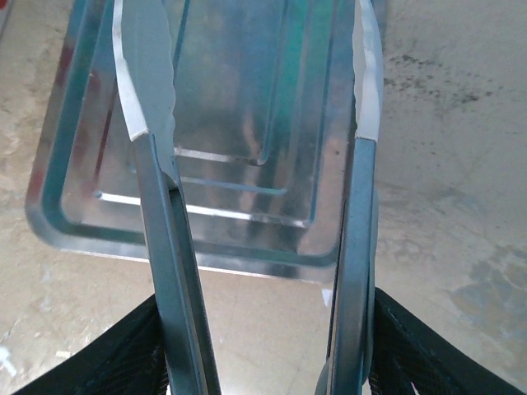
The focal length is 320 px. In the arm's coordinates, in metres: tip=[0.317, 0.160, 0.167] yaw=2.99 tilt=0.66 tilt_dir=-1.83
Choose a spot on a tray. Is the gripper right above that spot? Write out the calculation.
Tray: at (230, 107)
Where the gripper would land: (253, 273)
Error right in the image: about -0.019 m
Error up in the image: about 0.135 m
Image right, in the arm's axes = (cos(yaw), sin(yaw)) = (cos(2.99), sin(2.99)) = (-0.989, 0.151)
Image up, in the arm's axes = (-sin(yaw), cos(yaw)) = (-0.151, -0.989)
Move = error right * image right + error up * image up = -0.019 * (-0.989, 0.151) + 0.135 * (-0.151, -0.989) = (-0.002, -0.136) m
New position = tip + move = (0.317, 0.160) + (-0.002, -0.136) = (0.315, 0.024) m
Distance to move = sqrt((-0.002)^2 + (-0.136)^2) = 0.136 m
Lined up (within 0.02 m)? 0.136 >= 0.02, so no
